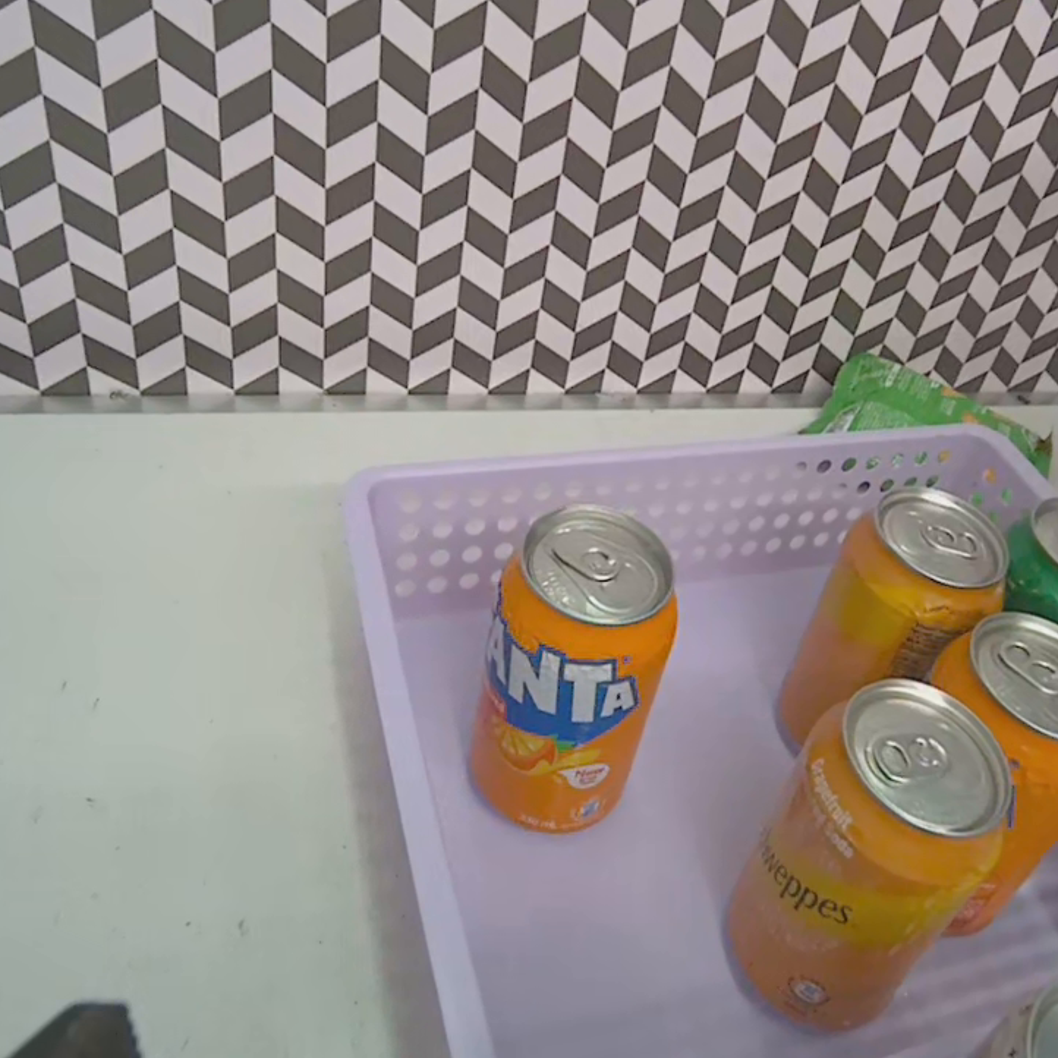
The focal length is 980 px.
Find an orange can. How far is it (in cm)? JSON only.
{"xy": [874, 856], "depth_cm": 29.9}
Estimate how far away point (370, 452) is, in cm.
53.2
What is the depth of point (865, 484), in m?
0.506
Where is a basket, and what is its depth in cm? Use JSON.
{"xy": [610, 1033], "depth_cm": 34.5}
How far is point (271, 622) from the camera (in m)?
0.445
